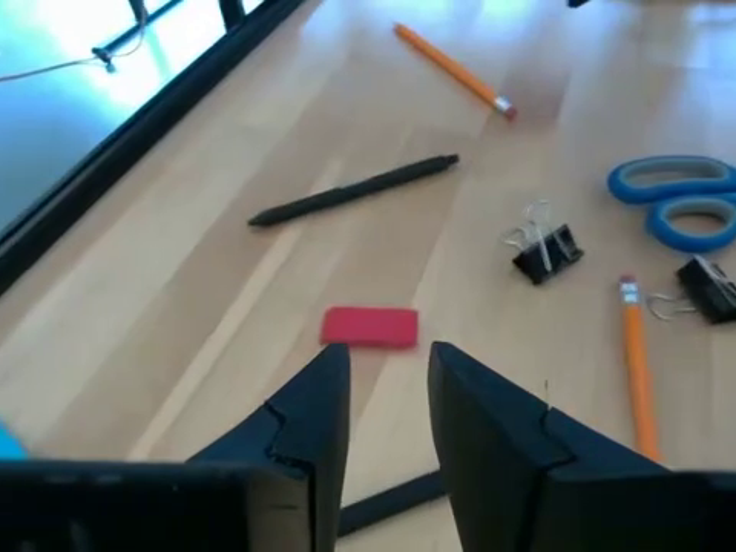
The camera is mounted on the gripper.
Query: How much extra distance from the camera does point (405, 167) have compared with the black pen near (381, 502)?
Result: 13.6 cm
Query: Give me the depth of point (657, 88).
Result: 38.4 cm
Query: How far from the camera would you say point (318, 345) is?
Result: 25.3 cm
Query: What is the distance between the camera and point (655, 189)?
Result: 29.4 cm
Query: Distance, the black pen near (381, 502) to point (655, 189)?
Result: 23.3 cm
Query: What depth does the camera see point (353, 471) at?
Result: 21.0 cm
